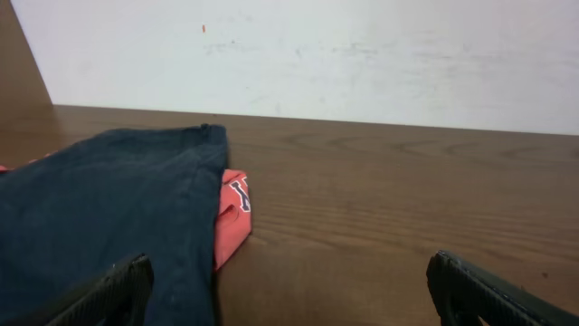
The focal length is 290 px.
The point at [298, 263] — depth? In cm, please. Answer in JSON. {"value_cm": 29.8}
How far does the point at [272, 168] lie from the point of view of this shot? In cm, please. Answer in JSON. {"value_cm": 44.9}
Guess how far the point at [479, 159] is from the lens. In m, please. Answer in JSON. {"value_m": 0.500}
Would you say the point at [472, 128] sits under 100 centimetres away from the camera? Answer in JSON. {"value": true}
